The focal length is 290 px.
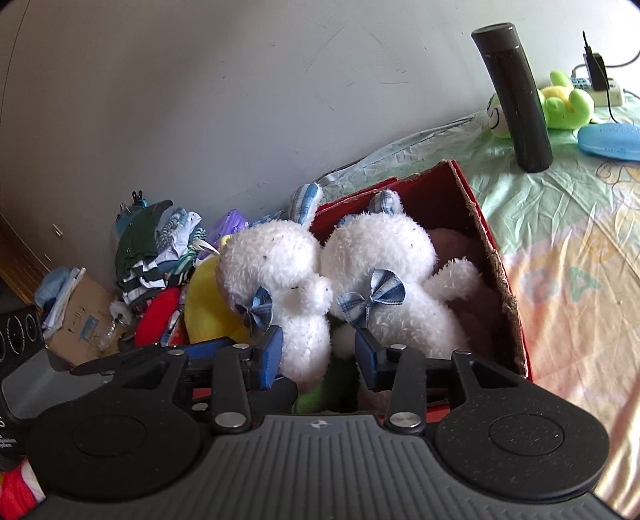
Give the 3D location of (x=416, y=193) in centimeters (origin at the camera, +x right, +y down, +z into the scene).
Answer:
(8.4, -5.8, 24.8)

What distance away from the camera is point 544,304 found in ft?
0.723

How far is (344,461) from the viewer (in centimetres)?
4.5

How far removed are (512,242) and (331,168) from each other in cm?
50.1

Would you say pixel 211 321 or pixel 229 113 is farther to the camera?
pixel 229 113

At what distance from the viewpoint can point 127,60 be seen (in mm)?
541

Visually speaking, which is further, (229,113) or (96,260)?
(96,260)

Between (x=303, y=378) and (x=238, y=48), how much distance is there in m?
0.663

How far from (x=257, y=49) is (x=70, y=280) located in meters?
1.152

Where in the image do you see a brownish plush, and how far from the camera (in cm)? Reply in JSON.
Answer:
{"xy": [460, 248], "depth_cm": 20.8}

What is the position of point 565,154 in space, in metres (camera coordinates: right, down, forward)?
(0.362, -0.157, 0.310)

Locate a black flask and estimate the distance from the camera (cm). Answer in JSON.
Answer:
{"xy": [516, 100], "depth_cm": 27.6}

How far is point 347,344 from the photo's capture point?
190 millimetres

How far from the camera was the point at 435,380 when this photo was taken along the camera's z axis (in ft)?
0.280

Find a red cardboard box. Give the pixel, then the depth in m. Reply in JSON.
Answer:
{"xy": [496, 256], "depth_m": 0.139}

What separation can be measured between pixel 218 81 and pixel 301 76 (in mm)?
203

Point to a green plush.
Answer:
(560, 104)

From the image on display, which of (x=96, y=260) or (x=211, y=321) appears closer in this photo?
(x=211, y=321)

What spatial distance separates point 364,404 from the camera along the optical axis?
0.594 feet

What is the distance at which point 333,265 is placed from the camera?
17.8cm

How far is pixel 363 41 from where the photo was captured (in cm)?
47.6
